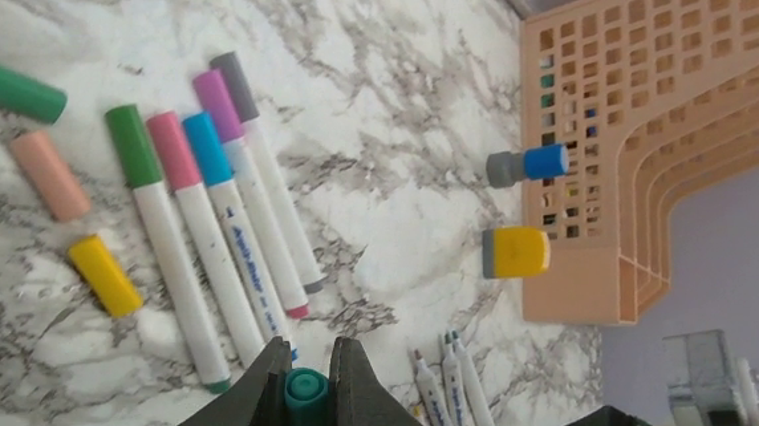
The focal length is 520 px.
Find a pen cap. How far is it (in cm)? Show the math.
Pixel: (235, 80)
Edges: (220, 55), (252, 119)
Size in pixels = √((252 - 220)² + (119 - 55)²) = 72 px
Actual size ≈ 3.1 cm
Distance from the camera = focal length × actual size / size in pixels = 520 × 3.1 / 72 = 22.4 cm
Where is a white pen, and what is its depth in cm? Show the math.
Pixel: (211, 92)
Edges: (204, 74), (300, 317)
Size in pixels = √((300 - 204)² + (317 - 74)²) = 261 px
Actual size ≈ 12.1 cm
Distance from the camera = focal length × actual size / size in pixels = 520 × 12.1 / 261 = 24.1 cm
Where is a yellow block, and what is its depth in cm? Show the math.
Pixel: (90, 255)
Edges: (79, 240), (130, 312)
Size in pixels = √((130 - 79)² + (312 - 240)²) = 88 px
Actual size ≈ 3.1 cm
Distance from the camera = focal length × actual size / size in pixels = 520 × 3.1 / 88 = 18.3 cm
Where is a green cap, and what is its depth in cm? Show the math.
Pixel: (132, 142)
Edges: (120, 107), (147, 184)
Size in pixels = √((147 - 120)² + (184 - 107)²) = 82 px
Actual size ≈ 3.0 cm
Distance from the camera = focal length × actual size / size in pixels = 520 × 3.0 / 82 = 19.0 cm
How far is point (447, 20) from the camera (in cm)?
42.1
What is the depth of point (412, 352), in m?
0.360
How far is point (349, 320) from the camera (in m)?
0.308
